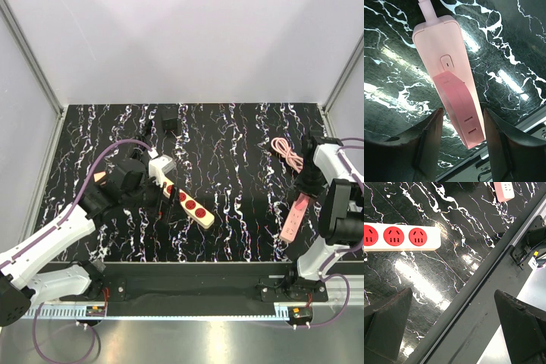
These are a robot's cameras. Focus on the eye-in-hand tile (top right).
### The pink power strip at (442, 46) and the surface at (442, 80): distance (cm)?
3.4 cm

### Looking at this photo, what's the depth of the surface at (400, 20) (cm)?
14.5 cm

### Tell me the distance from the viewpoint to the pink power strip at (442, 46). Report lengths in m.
0.139 m

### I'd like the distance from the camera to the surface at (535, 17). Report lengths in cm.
16.3 cm

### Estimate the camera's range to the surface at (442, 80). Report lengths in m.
0.129 m

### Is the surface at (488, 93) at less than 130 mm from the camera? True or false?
False

